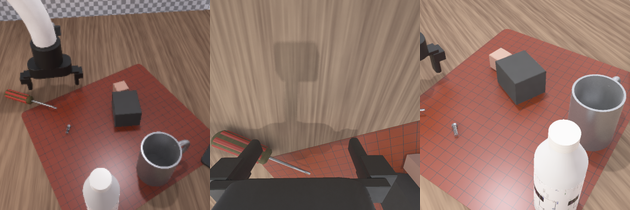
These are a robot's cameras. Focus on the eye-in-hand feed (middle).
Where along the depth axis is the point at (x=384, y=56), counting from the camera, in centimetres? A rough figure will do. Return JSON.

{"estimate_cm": 9}

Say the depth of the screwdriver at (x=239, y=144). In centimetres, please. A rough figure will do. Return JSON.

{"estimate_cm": 12}

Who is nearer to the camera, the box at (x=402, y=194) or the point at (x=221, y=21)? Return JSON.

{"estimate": "point at (x=221, y=21)"}

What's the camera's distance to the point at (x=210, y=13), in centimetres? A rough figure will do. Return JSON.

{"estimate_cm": 8}

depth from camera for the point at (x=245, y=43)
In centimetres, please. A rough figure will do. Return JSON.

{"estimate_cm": 9}

